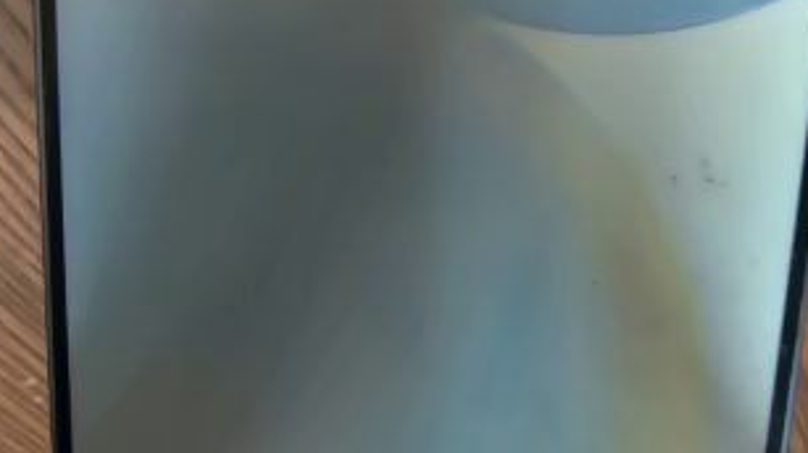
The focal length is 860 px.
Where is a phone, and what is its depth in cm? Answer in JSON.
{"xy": [438, 32], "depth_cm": 7.4}
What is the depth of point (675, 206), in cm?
7.8
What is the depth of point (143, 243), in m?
0.080
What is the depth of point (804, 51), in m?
0.075
